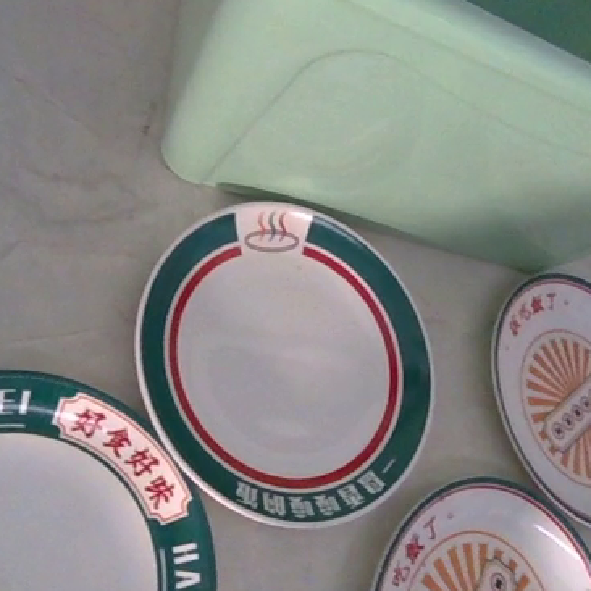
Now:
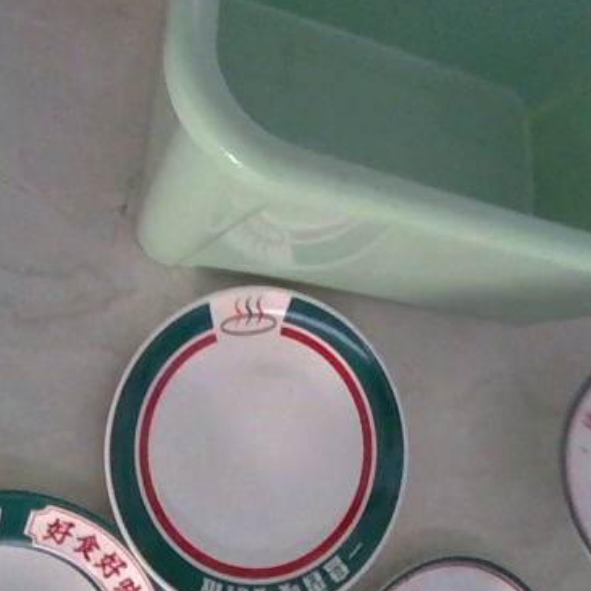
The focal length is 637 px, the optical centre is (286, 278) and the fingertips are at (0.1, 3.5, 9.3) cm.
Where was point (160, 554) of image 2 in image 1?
[194, 455]
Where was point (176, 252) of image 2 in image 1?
[204, 160]
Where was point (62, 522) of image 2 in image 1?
[92, 413]
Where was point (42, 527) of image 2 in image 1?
[71, 417]
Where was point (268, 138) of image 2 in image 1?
out of view
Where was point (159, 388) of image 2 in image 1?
[185, 294]
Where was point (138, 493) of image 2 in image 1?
[169, 393]
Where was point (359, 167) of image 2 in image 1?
out of view
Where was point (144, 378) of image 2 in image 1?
[171, 282]
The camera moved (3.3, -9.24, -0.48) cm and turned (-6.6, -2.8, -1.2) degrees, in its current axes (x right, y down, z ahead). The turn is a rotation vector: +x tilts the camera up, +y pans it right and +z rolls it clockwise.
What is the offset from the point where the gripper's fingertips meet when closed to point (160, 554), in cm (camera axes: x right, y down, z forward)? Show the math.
Same point in image 1: (194, 455)
Lens distortion: small
With the camera's turn undone = (194, 455) rotated by (6.6, 2.8, 1.2) degrees = (225, 376)
Parallax in y = 376 − 554 = -178 px
Pixels from centre = 376 − 278 = 98 px
Depth = (focal length × move down − pixels from centre × move ahead) / parallax = (637 × (-9.24) − 98 × (-0.48)) / (-178) = (-5885.88 − (-47.04)) / (-178) = -5838.84 / (-178) = 32.8 cm
Right of the camera ≈ -6.5 cm
Down from the camera ≈ 14.4 cm
From the fingertips = (right, down, depth) − fingertips = (-6.5, 14.4, 32.8) − (0.1, 3.5, 9.3) = (-6.6, 10.9, 23.5) cm
If I closed now, would that point be between the fingertips? no
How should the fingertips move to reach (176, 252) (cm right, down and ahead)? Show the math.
Same point in image 1: (204, 160)
Lens distortion: small
With the camera's turn undone = (204, 160) rotated by (6.6, 2.8, 1.2) degrees = (237, 81)
Parallax in y = 81 − 252 = -171 px
Pixels from centre = 81 − 278 = -197 px
Depth = (focal length × move down − pixels from centre × move ahead) / parallax = (637 × (-9.24) − (-197) × (-0.48)) / (-171) = (-5885.88 − 94.56) / (-171) = -5980.44 / (-171) = 35.0 cm
Right of the camera = (x − centre x) × depth / focal length = (176 − 286) × 35.0 / 637 = -6.0 cm
Down from the camera = (y − centre y) × depth / focal length = (252 − 278) × 35.0 / 637 = -1.4 cm
From the fingertips = (right, down, depth) − fingertips = (-6.0, -1.4, 35.0) − (0.1, 3.5, 9.3) = (-6.1, -4.9, 25.7) cm
If I closed now, would that point be between the fingertips? no
